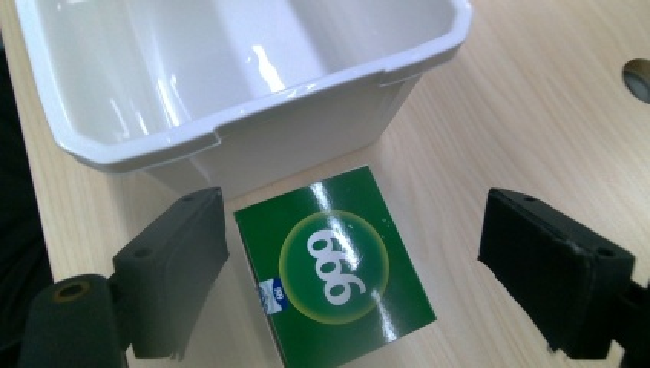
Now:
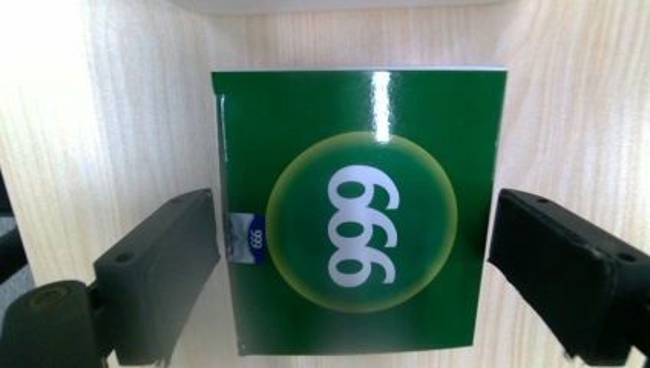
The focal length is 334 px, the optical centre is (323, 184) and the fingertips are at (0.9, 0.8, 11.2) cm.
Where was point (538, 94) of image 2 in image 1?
[419, 178]
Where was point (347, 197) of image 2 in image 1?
[319, 249]
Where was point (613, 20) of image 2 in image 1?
[434, 131]
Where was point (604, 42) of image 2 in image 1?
[436, 142]
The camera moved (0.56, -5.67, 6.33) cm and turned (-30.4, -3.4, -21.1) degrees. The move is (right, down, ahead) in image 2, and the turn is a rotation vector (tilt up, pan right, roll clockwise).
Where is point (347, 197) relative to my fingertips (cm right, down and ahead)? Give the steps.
Match in image 1: (319, 249)
Lens distortion: small
With the camera's turn undone = (319, 249) rotated by (30.4, 3.4, 21.1) degrees = (349, 68)
Disparity in y = 68 - 197 = -129 px
Pixels from centre = 68 - 184 = -116 px
Depth = (focal length × move down - pixels from centre × move ahead) / disparity = (334 × (-5.67) - (-116) × 6.33) / (-129) = (-1893.78 - (-734.28)) / (-129) = -1159.5 / (-129) = 9.0 cm
Right of the camera = (x - centre x) × depth / focal length = (347 - 323) × 9.0 / 334 = 0.6 cm
Down from the camera = (y - centre y) × depth / focal length = (197 - 184) × 9.0 / 334 = 0.4 cm
Offset = (right, down, depth) - fingertips = (0.6, 0.4, 9.0) - (0.9, 0.8, 11.2) = (-0.3, -0.4, -2.2) cm
Between the fingers? maybe
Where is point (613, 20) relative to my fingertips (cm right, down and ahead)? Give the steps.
Match in image 1: (434, 131)
Lens distortion: small
With the camera's turn undone = (434, 131) rotated by (30.4, 3.4, 21.1) degrees = (538, -22)
Disparity in x = 538 - 613 = -75 px
Pixels from centre = 538 - 323 = 215 px
Depth = (focal length × move right - pixels from centre × move ahead) / disparity = (334 × 0.56 - 215 × 6.33) / (-75) = (187.04 - 1360.95) / (-75) = -1173.91 / (-75) = 15.7 cm
Right of the camera ≈ 13.8 cm
Down from the camera ≈ -7.7 cm
Offset = (right, down, depth) - fingertips = (13.8, -7.7, 15.7) - (0.9, 0.8, 11.2) = (12.9, -8.5, 4.5) cm
Between the fingers? no
